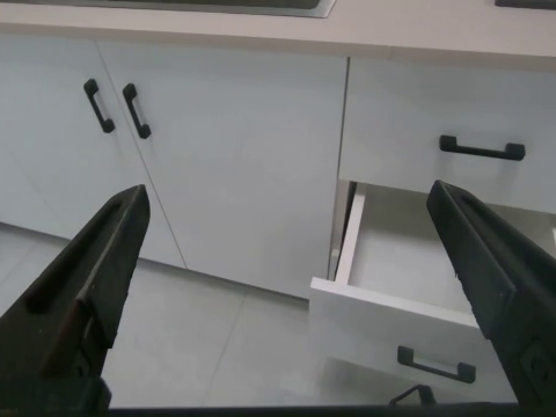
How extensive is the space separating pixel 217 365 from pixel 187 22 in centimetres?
78.3

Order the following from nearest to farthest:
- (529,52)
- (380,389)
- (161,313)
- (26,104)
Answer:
(529,52) → (26,104) → (380,389) → (161,313)

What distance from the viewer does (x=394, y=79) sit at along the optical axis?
0.488 meters

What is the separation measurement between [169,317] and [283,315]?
313mm

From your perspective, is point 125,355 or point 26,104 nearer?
point 26,104

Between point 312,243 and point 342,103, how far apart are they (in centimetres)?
33.4

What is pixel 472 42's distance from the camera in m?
0.450

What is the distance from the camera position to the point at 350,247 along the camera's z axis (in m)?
0.584

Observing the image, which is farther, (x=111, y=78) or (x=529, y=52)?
(x=111, y=78)

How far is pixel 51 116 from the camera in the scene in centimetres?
71.5

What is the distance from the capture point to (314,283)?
1.658ft

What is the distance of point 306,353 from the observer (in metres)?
0.963

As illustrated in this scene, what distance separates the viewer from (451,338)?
49.9 centimetres

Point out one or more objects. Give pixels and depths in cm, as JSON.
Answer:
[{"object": "open white drawer", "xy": [415, 261], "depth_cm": 72.8}]

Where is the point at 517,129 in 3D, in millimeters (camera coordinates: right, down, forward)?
(303, -101, 496)

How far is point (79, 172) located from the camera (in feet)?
2.690

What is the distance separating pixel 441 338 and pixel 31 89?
0.792 metres

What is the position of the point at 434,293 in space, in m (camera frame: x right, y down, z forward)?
(0.276, 0.151, 0.684)
